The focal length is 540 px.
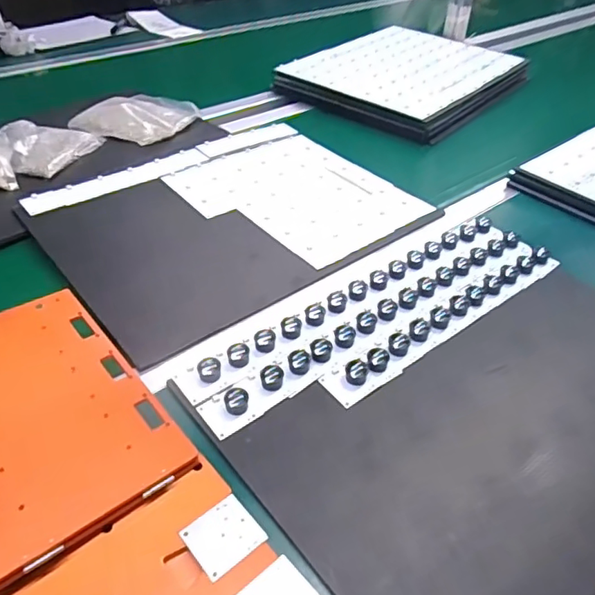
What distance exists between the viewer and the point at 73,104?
4.334 ft

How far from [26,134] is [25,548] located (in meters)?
0.72

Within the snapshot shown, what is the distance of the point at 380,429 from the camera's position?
19.68 inches

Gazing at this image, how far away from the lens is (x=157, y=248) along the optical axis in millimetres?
704

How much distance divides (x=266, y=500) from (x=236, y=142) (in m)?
0.64

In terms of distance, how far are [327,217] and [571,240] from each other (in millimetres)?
345

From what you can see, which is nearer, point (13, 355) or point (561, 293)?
point (13, 355)

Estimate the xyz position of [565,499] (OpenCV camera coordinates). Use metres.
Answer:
(0.225, 0.170, 0.453)

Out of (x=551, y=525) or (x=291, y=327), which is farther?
(x=291, y=327)

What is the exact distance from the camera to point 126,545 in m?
0.38

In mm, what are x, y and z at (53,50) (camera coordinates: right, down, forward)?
(-572, -580, 1263)

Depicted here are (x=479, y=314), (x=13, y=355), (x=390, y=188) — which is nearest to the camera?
(x=13, y=355)

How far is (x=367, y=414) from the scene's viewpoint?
20.05 inches

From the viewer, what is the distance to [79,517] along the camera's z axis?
37.5cm

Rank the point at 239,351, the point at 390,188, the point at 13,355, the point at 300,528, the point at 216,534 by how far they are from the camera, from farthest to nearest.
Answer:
the point at 390,188 → the point at 239,351 → the point at 13,355 → the point at 300,528 → the point at 216,534

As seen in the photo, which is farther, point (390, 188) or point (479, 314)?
point (390, 188)

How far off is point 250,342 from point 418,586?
0.870 ft

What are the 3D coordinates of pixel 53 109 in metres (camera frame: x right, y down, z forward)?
(-0.587, -0.452, 1.297)

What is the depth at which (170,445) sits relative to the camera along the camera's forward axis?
1.388ft

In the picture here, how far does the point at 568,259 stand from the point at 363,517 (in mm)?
510

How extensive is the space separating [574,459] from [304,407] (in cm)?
24.8

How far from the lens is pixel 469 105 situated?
104.4cm

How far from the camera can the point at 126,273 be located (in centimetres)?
66.2
